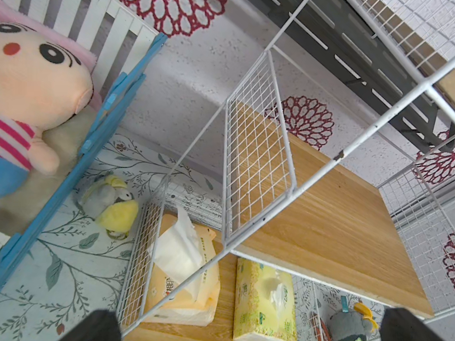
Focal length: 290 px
I need the width of the small yellow-grey toy located at column 108, row 203.
[A] 0.14 m
[B] 0.07 m
[B] 0.07 m
Estimate the camera's range to the small yellow-grey toy located at column 108, row 203.
[A] 0.79 m
[B] 0.39 m
[B] 0.39 m
